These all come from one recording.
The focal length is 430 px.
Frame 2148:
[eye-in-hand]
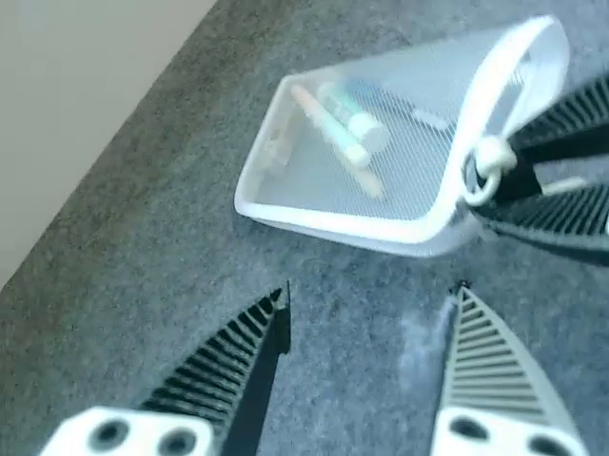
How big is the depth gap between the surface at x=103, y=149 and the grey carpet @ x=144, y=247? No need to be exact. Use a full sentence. Relative to the camera, the surface at x=103, y=149 is deeper than the grey carpet @ x=144, y=247 by 7 cm.
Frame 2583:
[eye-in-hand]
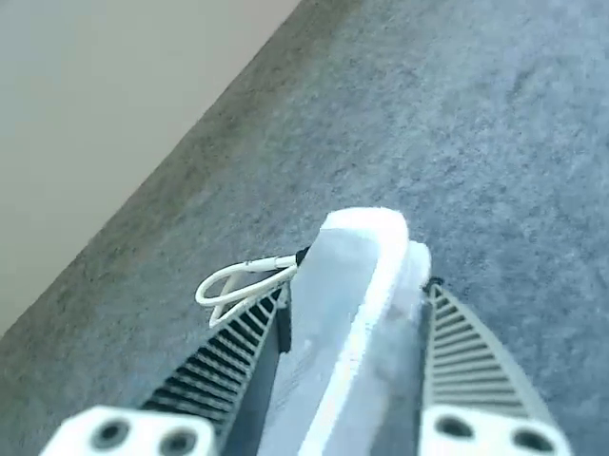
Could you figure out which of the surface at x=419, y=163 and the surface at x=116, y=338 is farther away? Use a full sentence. Of the surface at x=419, y=163 and the surface at x=116, y=338, the one sitting further away is the surface at x=116, y=338.
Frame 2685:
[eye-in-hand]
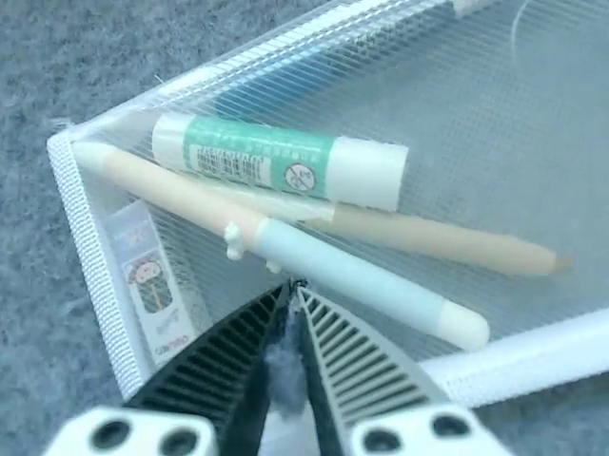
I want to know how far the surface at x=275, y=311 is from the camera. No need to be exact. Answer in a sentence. The distance from the camera to the surface at x=275, y=311 comes out to 12 cm.
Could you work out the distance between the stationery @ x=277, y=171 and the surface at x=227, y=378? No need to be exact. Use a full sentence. The distance from the stationery @ x=277, y=171 to the surface at x=227, y=378 is 8 cm.
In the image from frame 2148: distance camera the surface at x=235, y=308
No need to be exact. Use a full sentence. The distance between the lens and the surface at x=235, y=308 is 33 cm.
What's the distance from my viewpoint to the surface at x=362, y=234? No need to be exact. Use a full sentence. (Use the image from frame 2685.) From the lens, the surface at x=362, y=234 is about 15 cm away.
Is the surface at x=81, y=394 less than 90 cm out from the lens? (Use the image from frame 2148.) Yes
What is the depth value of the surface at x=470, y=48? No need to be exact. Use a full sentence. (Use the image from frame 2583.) The surface at x=470, y=48 has a depth from the camera of 34 cm.
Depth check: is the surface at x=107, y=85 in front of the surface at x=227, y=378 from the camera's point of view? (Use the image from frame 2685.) No
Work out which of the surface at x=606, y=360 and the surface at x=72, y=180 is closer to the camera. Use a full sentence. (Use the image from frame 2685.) Looking at the surface at x=606, y=360 and the surface at x=72, y=180, what sits nearer the lens is the surface at x=606, y=360.
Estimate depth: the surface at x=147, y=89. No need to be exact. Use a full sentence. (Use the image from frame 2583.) From where the picture was taken, the surface at x=147, y=89 is about 47 cm away.
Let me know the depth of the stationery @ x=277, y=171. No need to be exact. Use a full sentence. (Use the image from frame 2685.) The distance from the camera to the stationery @ x=277, y=171 is 15 cm.
